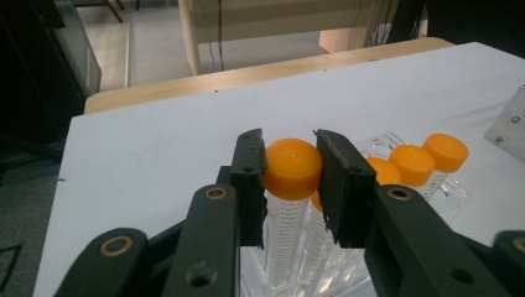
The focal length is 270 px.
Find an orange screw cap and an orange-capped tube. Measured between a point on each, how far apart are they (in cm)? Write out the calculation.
Orange screw cap: pixel (412, 160), depth ≈ 13.3 cm
Orange-capped tube: pixel (386, 172), depth ≈ 12.6 cm
Offset across the image ≈ 1.7 cm
Depth offset = 13.3 − 12.6 = 0.7 cm
Distance = √(offset across the image² + depth offset²) = √(1.7² + 0.7²) = 1.8 cm
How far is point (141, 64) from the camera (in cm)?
211.0
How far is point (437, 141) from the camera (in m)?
0.144
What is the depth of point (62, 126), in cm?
127.7
